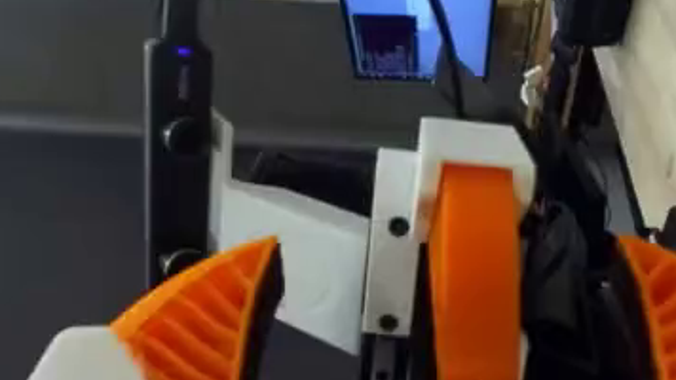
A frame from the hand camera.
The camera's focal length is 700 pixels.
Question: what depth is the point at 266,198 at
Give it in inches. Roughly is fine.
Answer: about 12 inches

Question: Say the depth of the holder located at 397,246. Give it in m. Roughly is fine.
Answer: about 0.26 metres

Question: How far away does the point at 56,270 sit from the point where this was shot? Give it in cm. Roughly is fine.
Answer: about 266 centimetres

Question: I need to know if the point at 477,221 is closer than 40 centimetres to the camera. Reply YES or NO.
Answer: YES

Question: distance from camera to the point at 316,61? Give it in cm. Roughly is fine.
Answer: about 338 centimetres

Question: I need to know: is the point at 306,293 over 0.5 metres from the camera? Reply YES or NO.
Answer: NO

